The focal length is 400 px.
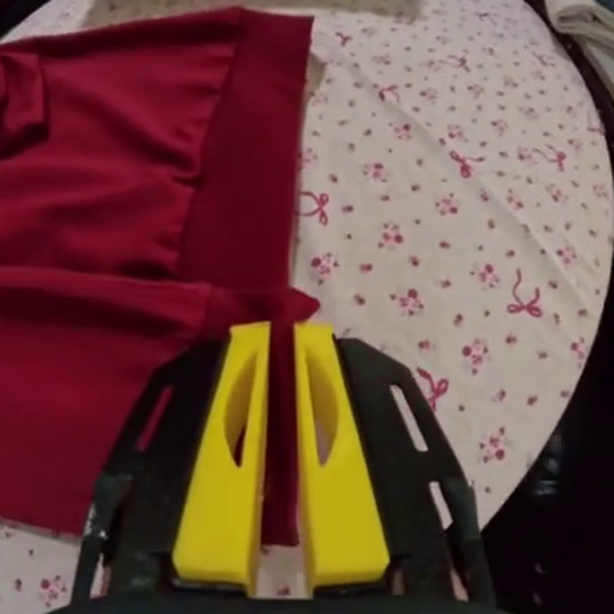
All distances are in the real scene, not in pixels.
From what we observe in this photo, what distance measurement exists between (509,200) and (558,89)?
196 millimetres

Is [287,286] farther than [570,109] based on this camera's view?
No

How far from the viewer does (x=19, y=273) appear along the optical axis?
20.6 cm

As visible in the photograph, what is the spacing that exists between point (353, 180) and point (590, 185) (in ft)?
0.673

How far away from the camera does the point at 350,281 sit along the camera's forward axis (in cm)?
23.3

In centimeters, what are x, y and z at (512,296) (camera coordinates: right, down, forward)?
(12.9, -0.8, 23.4)

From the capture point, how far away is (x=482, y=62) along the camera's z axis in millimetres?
337

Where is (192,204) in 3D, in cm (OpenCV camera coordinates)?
(-6.8, -6.2, 23.0)

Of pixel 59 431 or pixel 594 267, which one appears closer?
pixel 59 431

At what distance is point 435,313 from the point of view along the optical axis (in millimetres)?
227

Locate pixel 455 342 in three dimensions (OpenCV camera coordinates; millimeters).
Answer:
(85, 19, 221)

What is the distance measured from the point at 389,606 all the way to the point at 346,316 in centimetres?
18.1

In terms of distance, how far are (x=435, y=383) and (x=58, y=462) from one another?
207 mm

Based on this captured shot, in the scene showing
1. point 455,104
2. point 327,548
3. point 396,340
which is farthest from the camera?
point 455,104

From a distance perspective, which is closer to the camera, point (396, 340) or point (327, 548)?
point (327, 548)

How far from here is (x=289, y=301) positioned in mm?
209

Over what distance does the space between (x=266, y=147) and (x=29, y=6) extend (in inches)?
18.98

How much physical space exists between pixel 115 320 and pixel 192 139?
13.4 centimetres

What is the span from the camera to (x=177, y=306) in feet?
0.657

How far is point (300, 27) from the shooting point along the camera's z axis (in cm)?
28.3

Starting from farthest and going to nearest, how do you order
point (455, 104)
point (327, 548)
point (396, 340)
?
point (455, 104) > point (396, 340) > point (327, 548)

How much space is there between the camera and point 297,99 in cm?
27.1

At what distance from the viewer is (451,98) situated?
308mm
